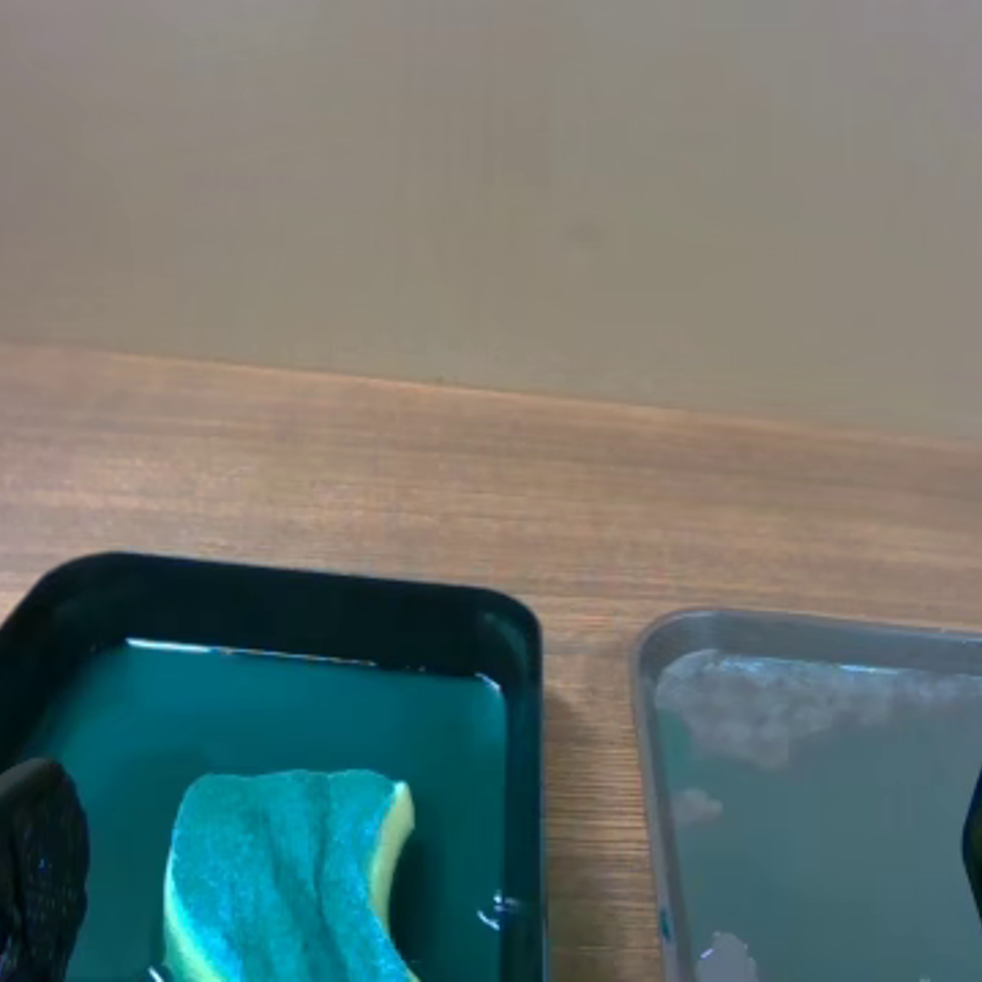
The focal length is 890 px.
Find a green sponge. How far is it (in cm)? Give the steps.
Location: (287, 844)
Edge pixels: (167, 876), (391, 876)
Size in the image = 391 - 167 = 224 px
True size ~ 5.9 cm
Distance = focal length * true size / size in the image = 890 * 5.9 / 224 = 23.4 cm
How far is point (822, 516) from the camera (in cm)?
51.4
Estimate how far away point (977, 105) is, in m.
0.516
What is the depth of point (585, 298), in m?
0.578
